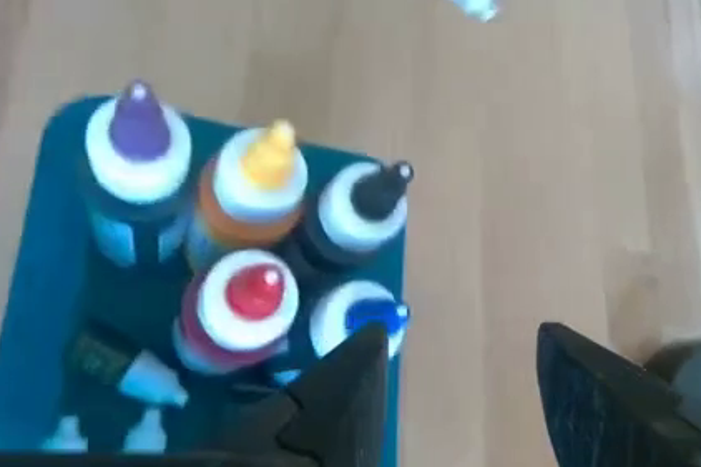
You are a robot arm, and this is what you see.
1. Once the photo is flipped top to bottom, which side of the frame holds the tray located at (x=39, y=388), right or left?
left
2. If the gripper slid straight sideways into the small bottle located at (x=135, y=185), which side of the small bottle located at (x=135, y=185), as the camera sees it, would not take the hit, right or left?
left
